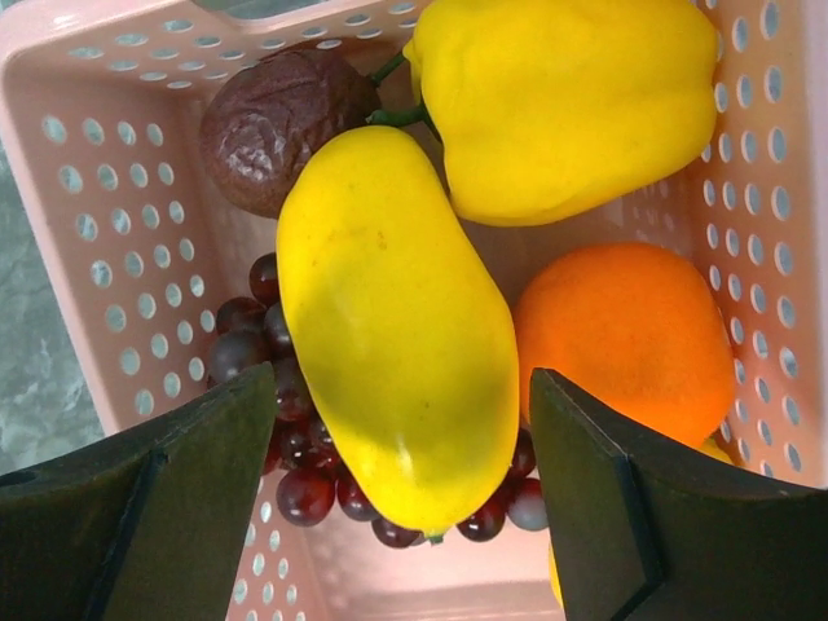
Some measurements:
<question>Picture a shutter sliding up over the image from the bottom. Which gets covered first: the brown ball or the yellow oval fruit seen at (396, 309)?</question>
<answer>The yellow oval fruit.</answer>
<question>If this photo were flipped top-to-bottom, on which side would the basket seen at (104, 70) appear, right or left?</question>
<answer>Left.</answer>
<question>Suppose the image is mirrored so that its top and bottom trade places. Is the basket seen at (104, 70) then on the left or right side?</question>
<answer>Left.</answer>
